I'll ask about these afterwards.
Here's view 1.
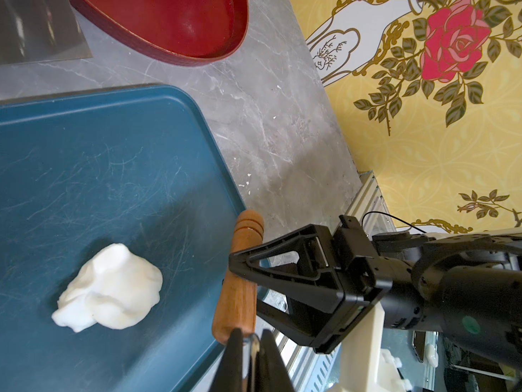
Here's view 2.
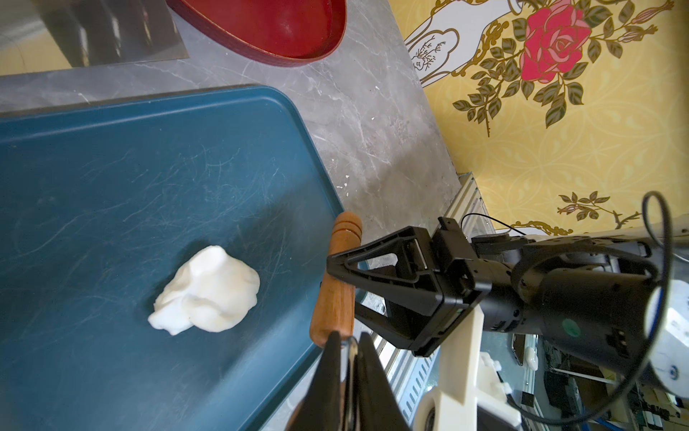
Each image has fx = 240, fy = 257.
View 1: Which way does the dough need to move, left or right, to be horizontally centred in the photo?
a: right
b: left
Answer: a: right
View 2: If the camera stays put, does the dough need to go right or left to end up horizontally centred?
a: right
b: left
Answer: a: right
